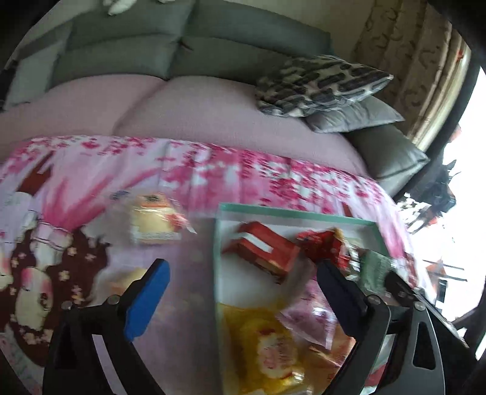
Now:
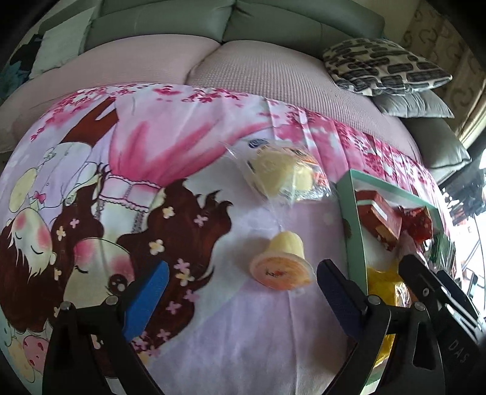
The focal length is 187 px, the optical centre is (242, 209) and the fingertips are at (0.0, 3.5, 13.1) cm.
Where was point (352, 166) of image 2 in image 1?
[245, 197]
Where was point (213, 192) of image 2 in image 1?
[101, 235]
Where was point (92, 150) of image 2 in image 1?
[33, 200]
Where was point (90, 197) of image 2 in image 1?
[29, 237]
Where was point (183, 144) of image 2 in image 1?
[88, 196]
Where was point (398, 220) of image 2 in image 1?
[290, 249]
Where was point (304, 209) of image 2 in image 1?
[173, 247]
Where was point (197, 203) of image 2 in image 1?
[88, 244]
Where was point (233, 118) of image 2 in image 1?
[129, 167]
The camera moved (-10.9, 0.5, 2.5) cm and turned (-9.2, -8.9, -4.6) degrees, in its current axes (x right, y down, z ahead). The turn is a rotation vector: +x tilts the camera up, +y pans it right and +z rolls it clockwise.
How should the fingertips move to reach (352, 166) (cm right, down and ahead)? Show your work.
Same point in image 1: (245, 197)
Lens distortion: too large to triangulate
Depth ≈ 23.0 cm
Right of the camera ≈ 15.9 cm
Down from the camera ≈ -6.1 cm
From the fingertips = (right, down, depth) - fingertips = (15.9, -6.1, 23.0) - (0.0, 3.5, 13.1) = (15.9, -9.6, 9.9) cm
Between the fingers? no
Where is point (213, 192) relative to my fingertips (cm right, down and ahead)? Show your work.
Same point in image 1: (101, 235)
Lens distortion: too large to triangulate
Depth ≈ 16.8 cm
Right of the camera = (x - centre x) × depth / focal length = (213 - 242) × 16.8 / 187 = -2.6 cm
Down from the camera = (y - centre y) × depth / focal length = (192 - 209) × 16.8 / 187 = -1.5 cm
From the fingertips = (right, down, depth) - fingertips = (-2.6, -1.5, 16.8) - (0.0, 3.5, 13.1) = (-2.6, -5.0, 3.7) cm
Between the fingers? no
